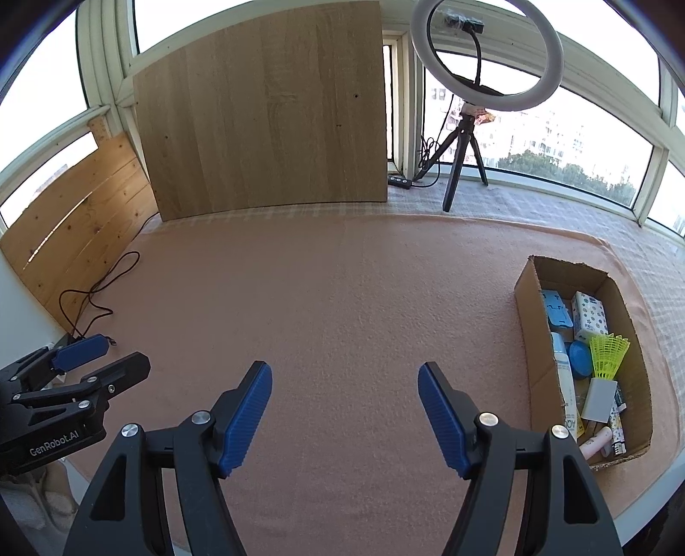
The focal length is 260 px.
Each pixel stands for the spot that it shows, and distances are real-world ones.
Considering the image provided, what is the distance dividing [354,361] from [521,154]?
0.656 meters

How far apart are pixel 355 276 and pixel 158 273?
0.370 metres

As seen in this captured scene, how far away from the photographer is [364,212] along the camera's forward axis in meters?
0.460

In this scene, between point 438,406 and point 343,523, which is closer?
point 438,406

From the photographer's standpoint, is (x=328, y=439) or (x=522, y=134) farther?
(x=522, y=134)

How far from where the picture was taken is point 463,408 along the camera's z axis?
0.077 metres

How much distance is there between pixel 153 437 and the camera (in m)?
0.062

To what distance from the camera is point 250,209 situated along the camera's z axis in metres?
0.510

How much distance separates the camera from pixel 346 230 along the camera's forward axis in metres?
0.427

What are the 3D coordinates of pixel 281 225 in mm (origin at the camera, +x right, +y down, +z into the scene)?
(-113, -129, 456)

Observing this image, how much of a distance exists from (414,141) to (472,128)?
12.8 centimetres

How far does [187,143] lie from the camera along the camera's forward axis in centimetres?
41.7

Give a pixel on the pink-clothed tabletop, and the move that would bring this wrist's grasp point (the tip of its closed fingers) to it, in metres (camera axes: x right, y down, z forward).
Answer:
(343,308), offset (-0.002, -0.022, 0.195)

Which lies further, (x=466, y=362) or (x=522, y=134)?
(x=522, y=134)

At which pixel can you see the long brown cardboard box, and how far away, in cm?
[525, 300], 27.5 cm

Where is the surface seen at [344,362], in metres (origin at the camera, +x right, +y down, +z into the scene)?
(0.001, 0.070, 0.279)

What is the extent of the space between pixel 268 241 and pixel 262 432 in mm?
305

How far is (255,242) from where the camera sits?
431 mm

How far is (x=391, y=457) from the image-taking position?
209 mm
